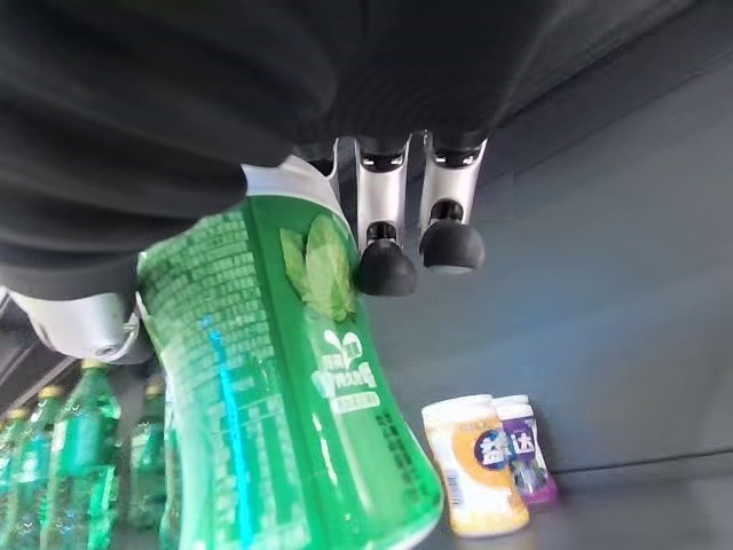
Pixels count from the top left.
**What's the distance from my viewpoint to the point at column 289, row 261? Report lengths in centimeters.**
8.7

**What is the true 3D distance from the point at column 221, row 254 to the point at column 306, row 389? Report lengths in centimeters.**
3.7

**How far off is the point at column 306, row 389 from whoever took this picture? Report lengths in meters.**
0.079

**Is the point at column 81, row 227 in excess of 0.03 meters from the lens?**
yes

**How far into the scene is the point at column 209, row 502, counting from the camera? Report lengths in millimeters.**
72

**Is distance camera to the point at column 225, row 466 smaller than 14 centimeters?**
yes

